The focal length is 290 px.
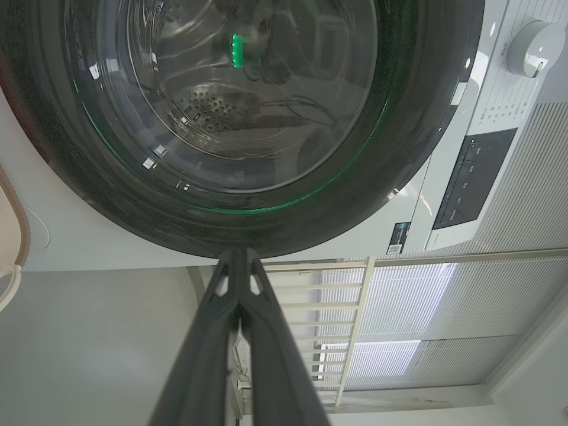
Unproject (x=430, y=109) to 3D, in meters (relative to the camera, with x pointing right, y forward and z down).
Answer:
(0.165, 0.349, -0.117)

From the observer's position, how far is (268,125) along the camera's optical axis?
42.8 cm

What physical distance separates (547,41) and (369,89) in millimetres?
264

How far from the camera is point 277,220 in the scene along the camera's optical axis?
1.445ft

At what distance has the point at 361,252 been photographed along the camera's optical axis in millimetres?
539

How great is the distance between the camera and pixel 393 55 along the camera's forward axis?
0.342 m

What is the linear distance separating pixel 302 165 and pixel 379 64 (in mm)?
156

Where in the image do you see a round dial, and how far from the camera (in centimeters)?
(535, 47), 41.4 centimeters

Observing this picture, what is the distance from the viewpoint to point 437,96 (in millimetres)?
342

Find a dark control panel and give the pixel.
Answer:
(473,177)

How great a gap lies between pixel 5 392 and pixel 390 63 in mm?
860

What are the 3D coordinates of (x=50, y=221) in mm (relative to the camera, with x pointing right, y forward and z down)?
(-378, 420, 13)

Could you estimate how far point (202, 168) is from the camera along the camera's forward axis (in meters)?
0.438

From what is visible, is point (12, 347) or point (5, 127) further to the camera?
point (12, 347)

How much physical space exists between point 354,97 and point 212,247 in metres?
0.283

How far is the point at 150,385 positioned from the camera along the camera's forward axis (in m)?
1.201

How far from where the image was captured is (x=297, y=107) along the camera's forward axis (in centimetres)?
41.6
